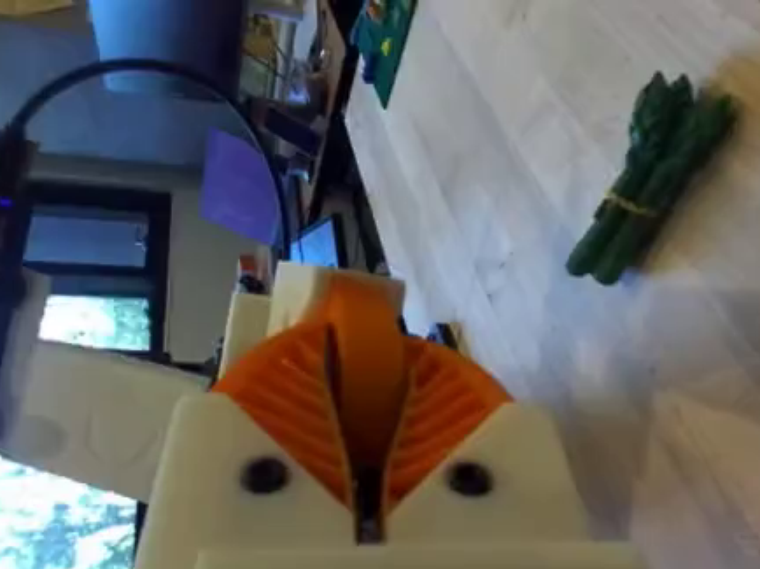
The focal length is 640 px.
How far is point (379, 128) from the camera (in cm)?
71.3
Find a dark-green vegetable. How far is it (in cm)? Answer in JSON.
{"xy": [650, 174], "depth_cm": 27.5}
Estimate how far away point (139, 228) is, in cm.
329.7
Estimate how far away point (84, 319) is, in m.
3.048
